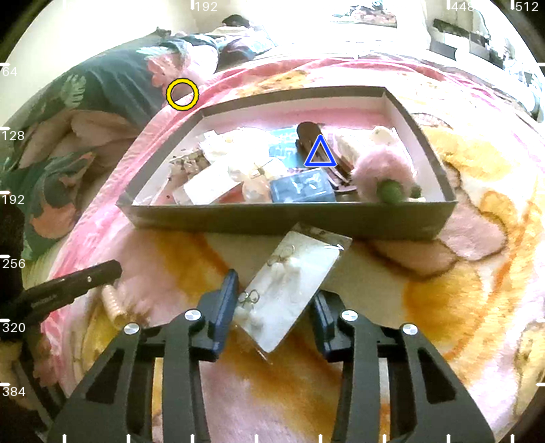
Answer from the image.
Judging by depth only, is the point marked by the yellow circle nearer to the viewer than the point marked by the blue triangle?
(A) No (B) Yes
A
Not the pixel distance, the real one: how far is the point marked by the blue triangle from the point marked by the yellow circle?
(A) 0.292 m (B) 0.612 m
B
